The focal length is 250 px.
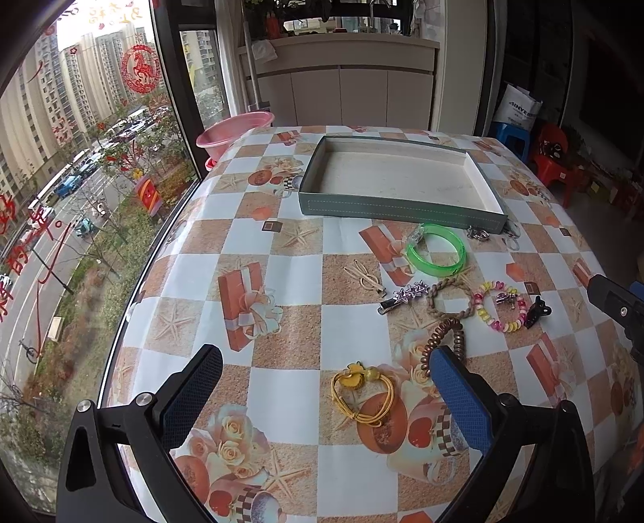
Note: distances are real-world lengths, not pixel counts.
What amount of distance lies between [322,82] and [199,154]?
2.725 ft

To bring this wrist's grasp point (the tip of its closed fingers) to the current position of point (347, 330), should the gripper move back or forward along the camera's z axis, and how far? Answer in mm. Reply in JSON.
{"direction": "forward", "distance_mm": 96}

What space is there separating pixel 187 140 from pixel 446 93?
1453 millimetres

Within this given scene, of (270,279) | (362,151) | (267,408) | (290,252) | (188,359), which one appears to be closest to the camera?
(267,408)

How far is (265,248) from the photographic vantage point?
0.29m

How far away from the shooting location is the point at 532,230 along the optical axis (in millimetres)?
297

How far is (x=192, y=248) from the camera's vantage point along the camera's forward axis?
0.29m

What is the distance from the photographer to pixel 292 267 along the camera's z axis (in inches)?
10.89

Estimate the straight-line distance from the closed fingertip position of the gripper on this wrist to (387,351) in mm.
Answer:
104

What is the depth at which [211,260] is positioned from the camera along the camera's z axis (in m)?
0.28

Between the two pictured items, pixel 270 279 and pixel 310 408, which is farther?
pixel 270 279

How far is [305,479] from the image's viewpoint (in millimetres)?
146

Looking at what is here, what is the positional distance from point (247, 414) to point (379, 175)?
381 mm

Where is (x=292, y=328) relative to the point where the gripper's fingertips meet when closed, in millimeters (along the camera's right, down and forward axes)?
(-31, 16, 101)

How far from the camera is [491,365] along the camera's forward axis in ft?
0.62

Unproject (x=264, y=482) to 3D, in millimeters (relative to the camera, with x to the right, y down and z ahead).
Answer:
(-49, 167, 144)

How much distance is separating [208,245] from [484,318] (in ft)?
1.10

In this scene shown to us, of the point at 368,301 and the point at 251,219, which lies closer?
the point at 368,301

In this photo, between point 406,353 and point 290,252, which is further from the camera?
point 290,252

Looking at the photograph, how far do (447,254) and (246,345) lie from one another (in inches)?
9.76

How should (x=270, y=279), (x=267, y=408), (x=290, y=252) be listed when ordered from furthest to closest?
1. (x=290, y=252)
2. (x=270, y=279)
3. (x=267, y=408)

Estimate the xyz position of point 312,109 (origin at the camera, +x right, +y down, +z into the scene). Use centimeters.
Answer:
(-7.8, -104.6, 131.7)

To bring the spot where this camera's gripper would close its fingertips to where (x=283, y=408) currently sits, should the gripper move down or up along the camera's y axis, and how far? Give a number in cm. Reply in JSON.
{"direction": "down", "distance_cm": 7.6}

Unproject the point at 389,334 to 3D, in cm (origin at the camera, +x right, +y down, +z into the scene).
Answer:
(6.0, 5.5, 22.1)

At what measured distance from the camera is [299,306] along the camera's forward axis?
9.69 inches

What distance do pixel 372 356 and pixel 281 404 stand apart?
8.9 centimetres

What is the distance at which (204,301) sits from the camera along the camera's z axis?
24.6cm
